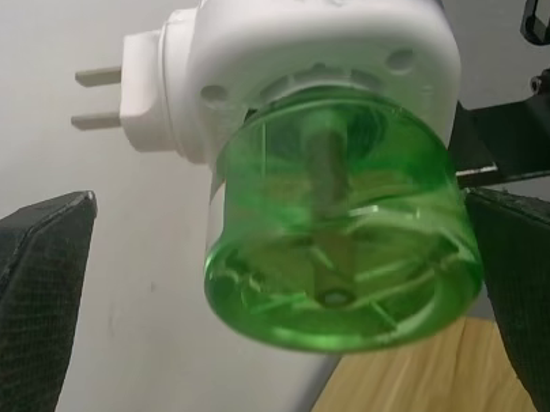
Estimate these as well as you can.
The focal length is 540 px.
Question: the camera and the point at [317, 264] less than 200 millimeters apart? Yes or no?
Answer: yes

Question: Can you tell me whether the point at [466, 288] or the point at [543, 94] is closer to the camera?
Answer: The point at [466, 288] is nearer.

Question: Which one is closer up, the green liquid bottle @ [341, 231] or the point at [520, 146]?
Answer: Looks like the green liquid bottle @ [341, 231].

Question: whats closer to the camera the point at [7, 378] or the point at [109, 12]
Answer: The nearer one is the point at [7, 378].

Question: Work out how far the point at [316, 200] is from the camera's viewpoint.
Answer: Approximately 85 millimeters.

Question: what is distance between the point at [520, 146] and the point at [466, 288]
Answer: Around 68 millimeters, point to point.

